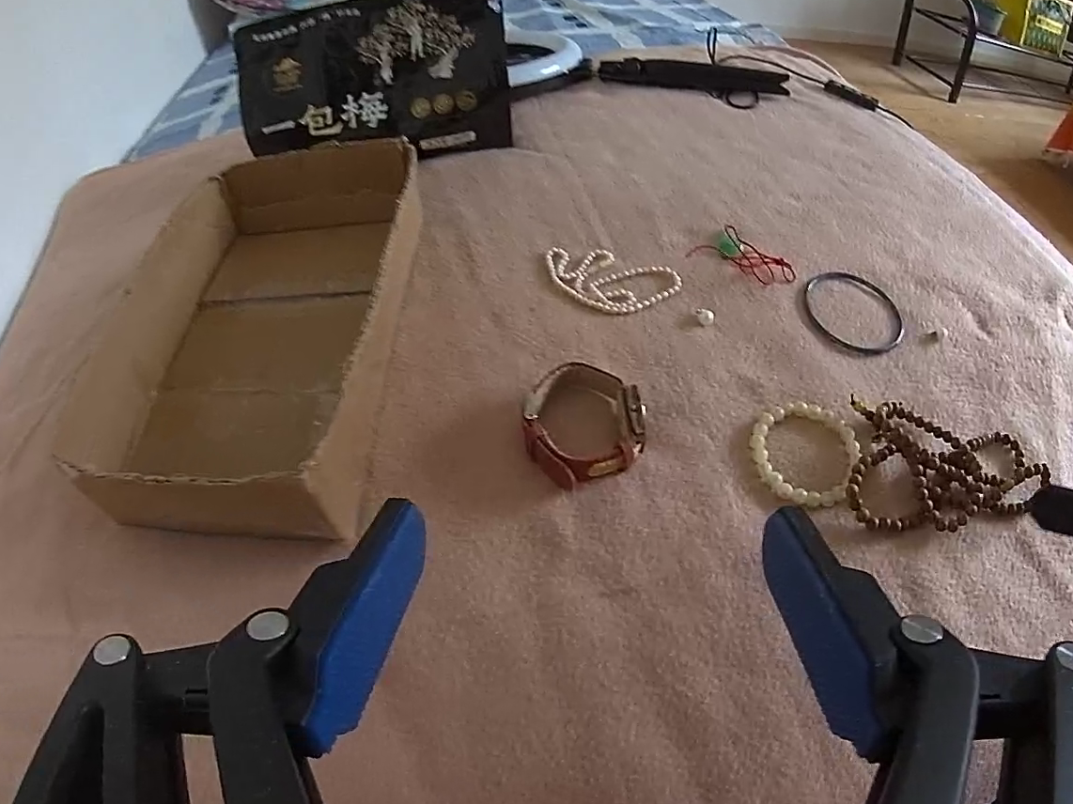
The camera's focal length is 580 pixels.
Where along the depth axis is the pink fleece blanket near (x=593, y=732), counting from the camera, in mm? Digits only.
188
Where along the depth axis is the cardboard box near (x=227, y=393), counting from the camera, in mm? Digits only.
290
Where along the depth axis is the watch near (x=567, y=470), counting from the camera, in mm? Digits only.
252
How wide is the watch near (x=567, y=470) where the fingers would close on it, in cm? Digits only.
5.6
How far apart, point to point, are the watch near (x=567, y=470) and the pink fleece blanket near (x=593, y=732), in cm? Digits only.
11.3
